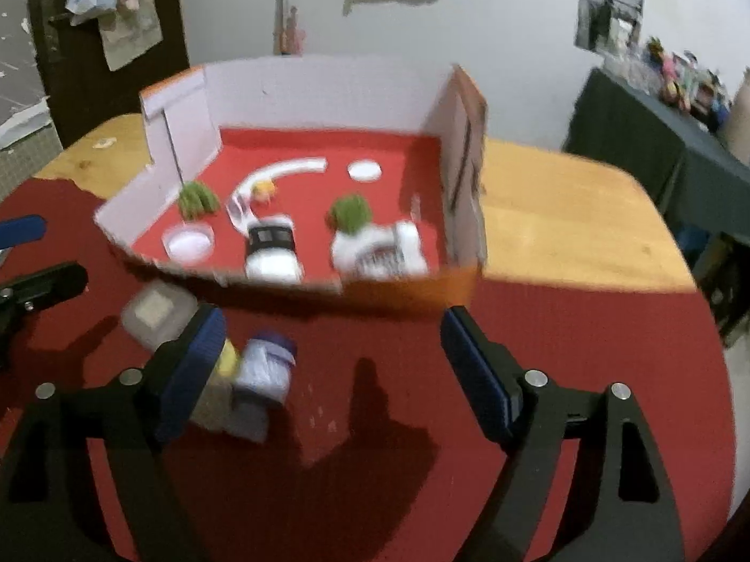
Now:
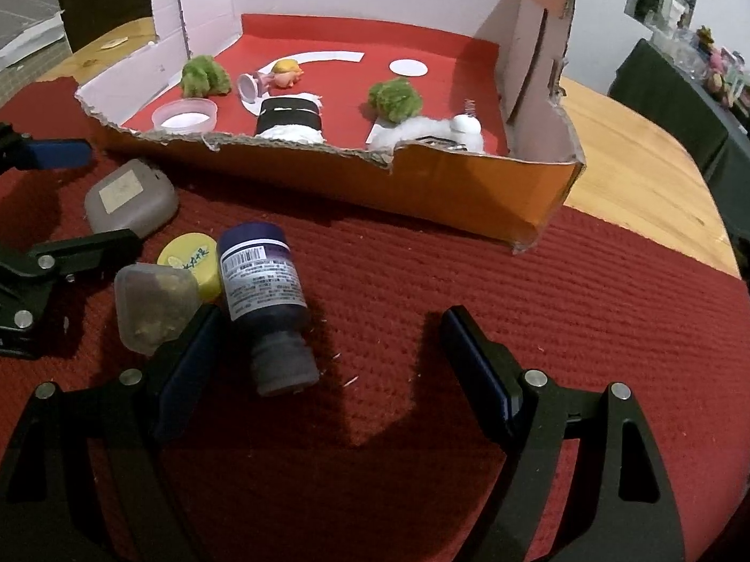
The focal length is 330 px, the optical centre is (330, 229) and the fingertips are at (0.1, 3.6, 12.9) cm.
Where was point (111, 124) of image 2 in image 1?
[139, 257]
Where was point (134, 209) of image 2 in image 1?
[169, 324]
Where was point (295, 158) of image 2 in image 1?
[282, 291]
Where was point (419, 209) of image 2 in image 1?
[375, 306]
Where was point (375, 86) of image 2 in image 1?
[334, 202]
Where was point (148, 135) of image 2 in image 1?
[170, 269]
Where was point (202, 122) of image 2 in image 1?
[203, 246]
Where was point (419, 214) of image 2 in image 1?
[376, 308]
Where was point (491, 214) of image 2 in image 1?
[428, 305]
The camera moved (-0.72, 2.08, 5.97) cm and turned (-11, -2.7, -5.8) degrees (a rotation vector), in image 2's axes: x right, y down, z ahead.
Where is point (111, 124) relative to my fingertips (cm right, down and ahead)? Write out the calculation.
Match in image 1: (139, 257)
Lens distortion: too large to triangulate
Estimated depth ≈ 13.2 cm
Right of the camera ≈ -10.9 cm
Down from the camera ≈ -5.3 cm
From the fingertips = (right, down, depth) - fingertips = (-10.9, -5.3, 13.2) - (0.1, 3.6, 12.9) = (-11.0, -8.9, 0.3) cm
Between the fingers? no
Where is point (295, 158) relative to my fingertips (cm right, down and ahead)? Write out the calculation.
Match in image 1: (282, 291)
Lens distortion: small
Corrected for the turn = (282, 291) rotated by (11, 2.7, 5.8) degrees = (296, 223)
Shift in y = 223 - 158 = 65 px
Pixels from centre = 223 - 229 = -6 px
Depth = (focal length × move down - pixels from centre × move ahead) / shift = (330 × 2.08 - (-6) × 5.97) / 65 = (686.4 - (-35.82)) / 65 = 722.22 / 65 = 11.1 cm
Right of the camera = (x - centre x) × depth / focal length = (295 - 330) × 11.1 / 330 = -1.2 cm
Down from the camera = (y - centre y) × depth / focal length = (158 - 229) × 11.1 / 330 = -2.4 cm
From the fingertips = (right, down, depth) - fingertips = (-1.2, -2.4, 11.1) - (0.1, 3.6, 12.9) = (-1.3, -6.0, -1.8) cm
Between the fingers? no
